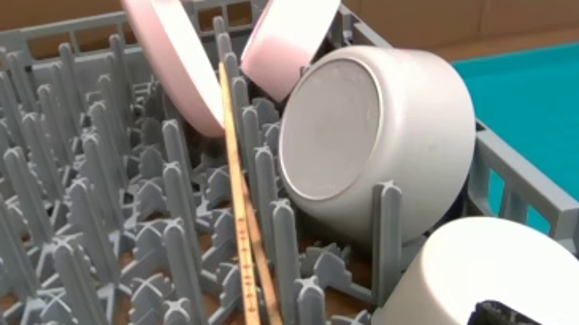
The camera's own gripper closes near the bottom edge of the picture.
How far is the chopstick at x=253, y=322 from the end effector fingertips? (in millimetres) about 178 millimeters
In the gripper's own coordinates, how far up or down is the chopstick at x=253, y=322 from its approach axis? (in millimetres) 126 millimeters down
